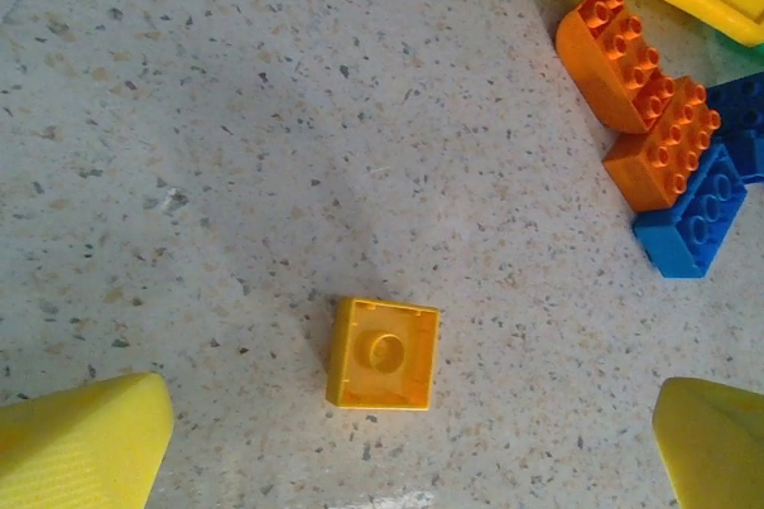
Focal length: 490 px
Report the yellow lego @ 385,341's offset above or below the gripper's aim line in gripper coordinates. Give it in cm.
For the arm to point straight at the yellow lego @ 385,341, its up/down shift in the gripper's frame is 2.9 cm down.
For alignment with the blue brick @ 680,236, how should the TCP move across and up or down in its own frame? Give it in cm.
Aligning the claw with the blue brick @ 680,236 in the tool frame takes 11.8 cm to the right and 3.1 cm down.
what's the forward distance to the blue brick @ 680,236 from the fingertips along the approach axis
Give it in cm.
About 12.3 cm, forward only.
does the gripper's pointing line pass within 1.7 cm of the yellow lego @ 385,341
No
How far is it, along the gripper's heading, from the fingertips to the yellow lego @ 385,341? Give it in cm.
Around 5.0 cm forward.
